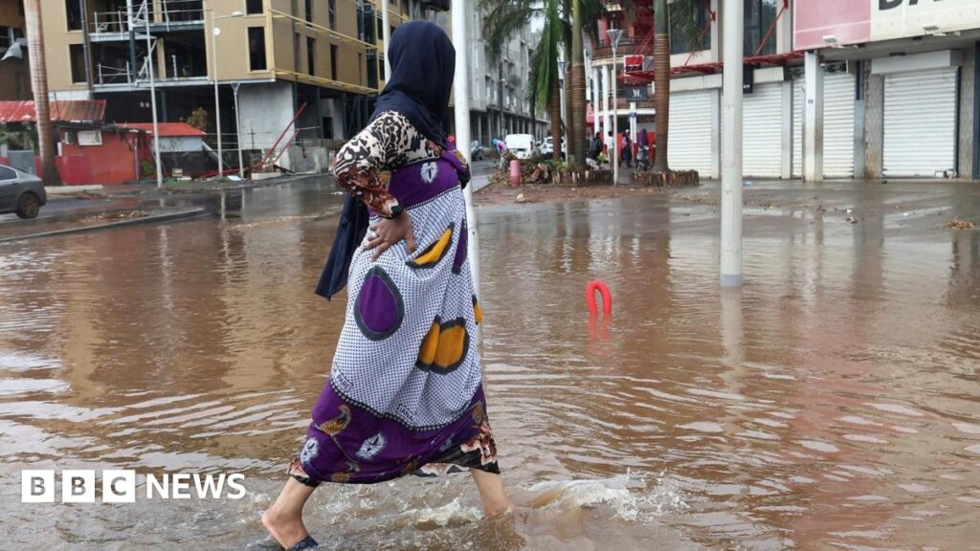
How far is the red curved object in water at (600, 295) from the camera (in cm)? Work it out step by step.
Edges: (596, 279), (596, 315)
True size ~ 29.0 cm
Apparent size = 315 - 279 = 36 px
Focal length ~ 940 px
Distance from the camera = focal length * true size / apparent size = 940 * 29.0 / 36 = 757.2 cm
